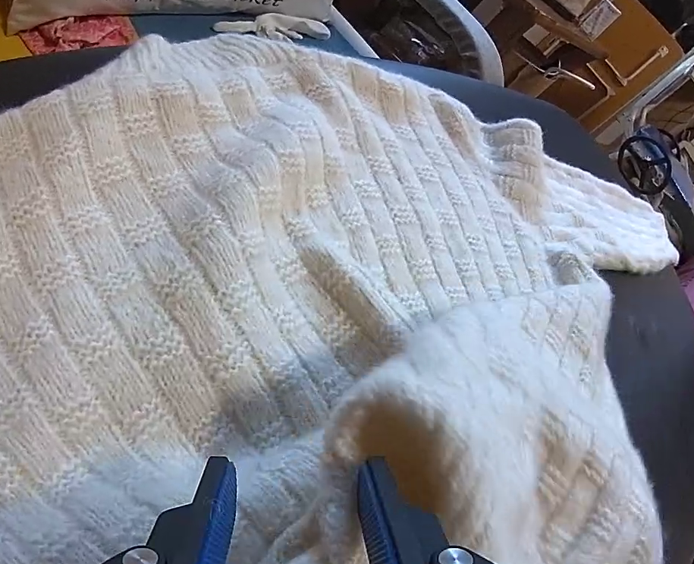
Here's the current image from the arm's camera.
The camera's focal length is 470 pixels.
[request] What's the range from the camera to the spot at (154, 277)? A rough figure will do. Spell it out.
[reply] one hundred sixty-seven millimetres
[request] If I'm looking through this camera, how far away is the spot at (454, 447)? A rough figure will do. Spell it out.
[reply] one hundred nineteen millimetres
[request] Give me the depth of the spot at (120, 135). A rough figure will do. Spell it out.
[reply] one hundred eighty-six millimetres
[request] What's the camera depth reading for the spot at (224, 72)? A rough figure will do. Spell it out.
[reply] two hundred thirty-seven millimetres
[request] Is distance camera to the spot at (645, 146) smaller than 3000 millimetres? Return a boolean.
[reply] true
